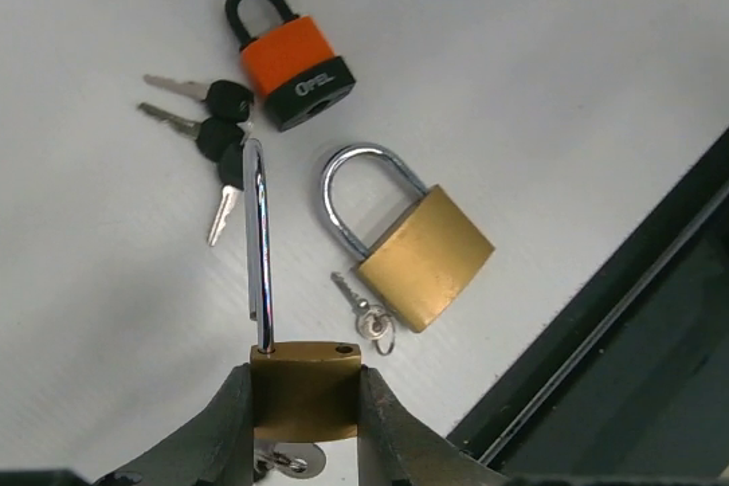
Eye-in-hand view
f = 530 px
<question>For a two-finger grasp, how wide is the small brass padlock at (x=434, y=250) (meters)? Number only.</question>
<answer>0.059</answer>
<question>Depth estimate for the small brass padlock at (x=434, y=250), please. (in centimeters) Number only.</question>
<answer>28.2</answer>
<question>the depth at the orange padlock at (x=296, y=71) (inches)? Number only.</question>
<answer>10.0</answer>
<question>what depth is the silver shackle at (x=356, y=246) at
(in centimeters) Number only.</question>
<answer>27.9</answer>
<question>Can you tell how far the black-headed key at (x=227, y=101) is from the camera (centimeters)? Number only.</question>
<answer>25.9</answer>
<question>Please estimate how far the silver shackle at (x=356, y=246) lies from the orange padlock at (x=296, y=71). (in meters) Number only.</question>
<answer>0.091</answer>
